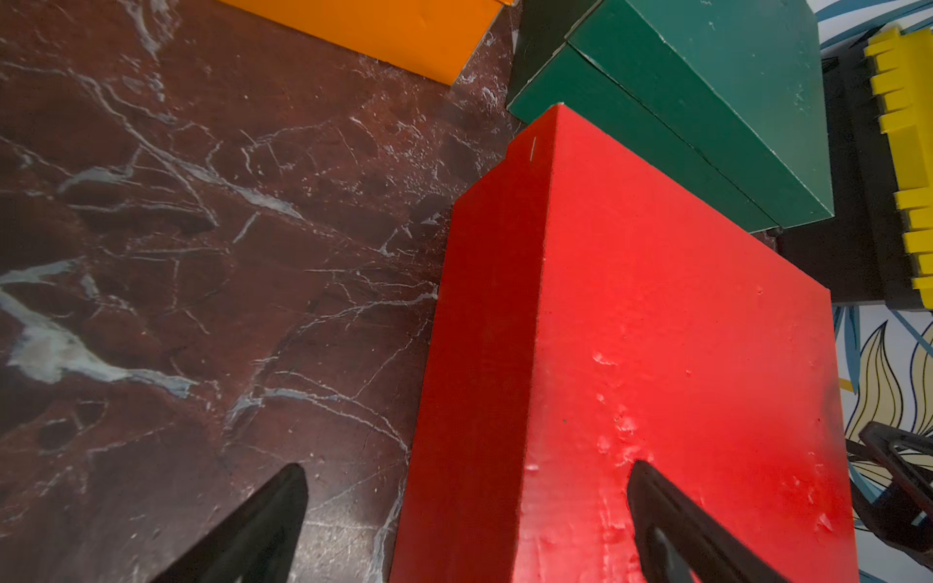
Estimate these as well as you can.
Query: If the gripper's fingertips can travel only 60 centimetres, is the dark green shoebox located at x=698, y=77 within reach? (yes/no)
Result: Yes.
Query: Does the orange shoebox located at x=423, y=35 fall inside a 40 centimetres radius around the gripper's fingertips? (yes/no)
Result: Yes.
